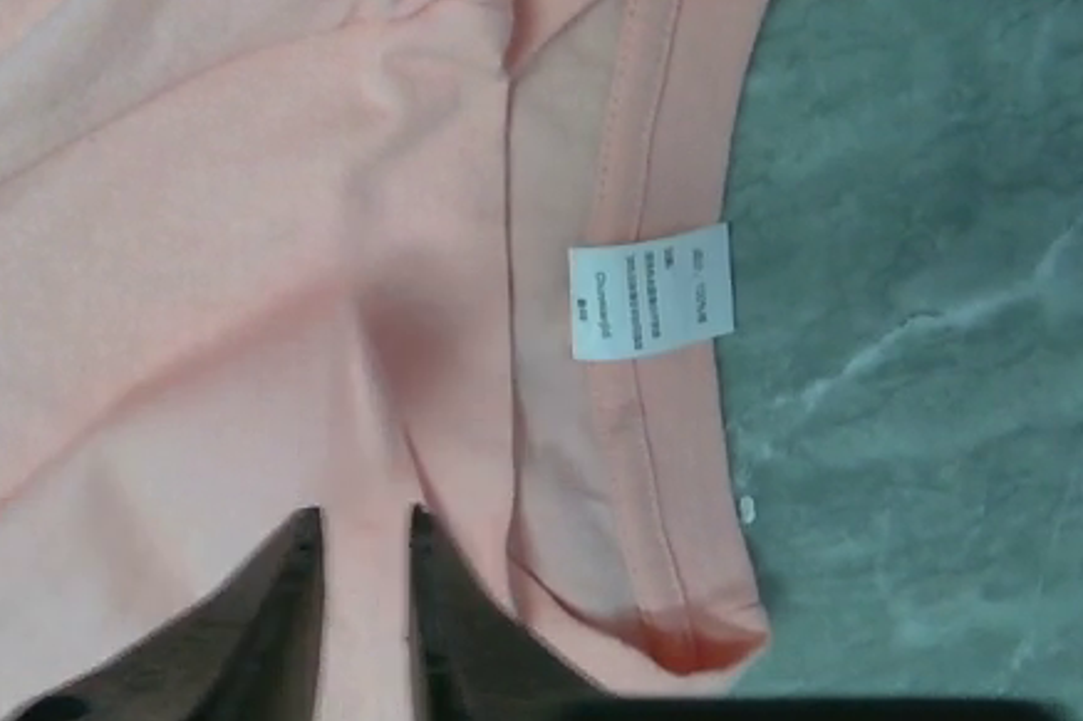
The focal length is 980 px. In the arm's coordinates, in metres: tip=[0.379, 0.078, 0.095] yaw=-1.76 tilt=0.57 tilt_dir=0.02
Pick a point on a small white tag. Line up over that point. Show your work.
Small white tag: pixel (653, 296)
Going straight down, the gripper lands at: (427, 385)
Offset right in the image ≈ 0.049 m
Offset up in the image ≈ 0.023 m
Image right, in the arm's axes = (cos(yaw), sin(yaw)) = (cos(-1.76), sin(-1.76)) = (-0.188, -0.982)
Image up, in the arm's axes = (-sin(yaw), cos(yaw)) = (0.982, -0.188)
Move = offset right × image right + offset up × image up = 0.049 × (-0.188, -0.982) + 0.023 × (0.982, -0.188) = (0.013, -0.052) m
Target = tip + move = (0.379, 0.078) + (0.013, -0.052) = (0.392, 0.026) m
Distance to move = √(0.013² + (-0.052)²) = 0.054 m
Lined up before moving (within 0.02 m)? 0.054 ≥ 0.02, so no
